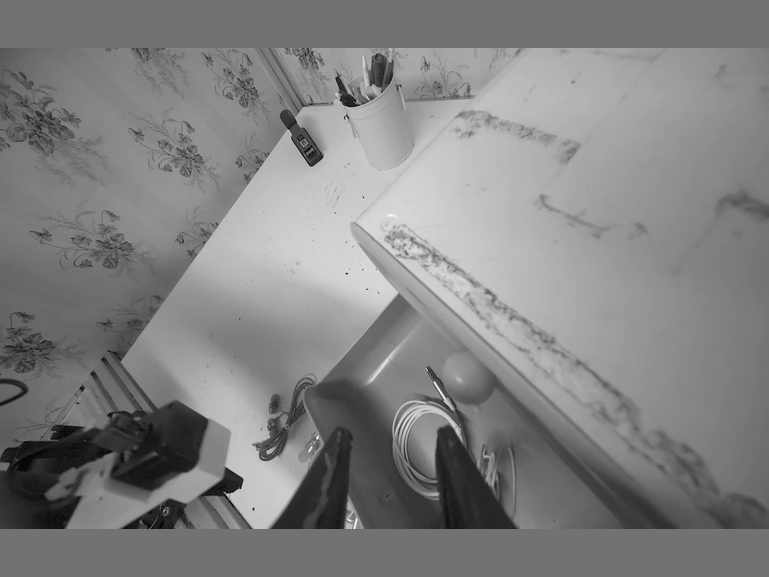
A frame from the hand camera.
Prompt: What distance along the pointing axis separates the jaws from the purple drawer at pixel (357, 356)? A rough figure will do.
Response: 140 mm

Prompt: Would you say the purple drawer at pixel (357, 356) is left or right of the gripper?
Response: Left

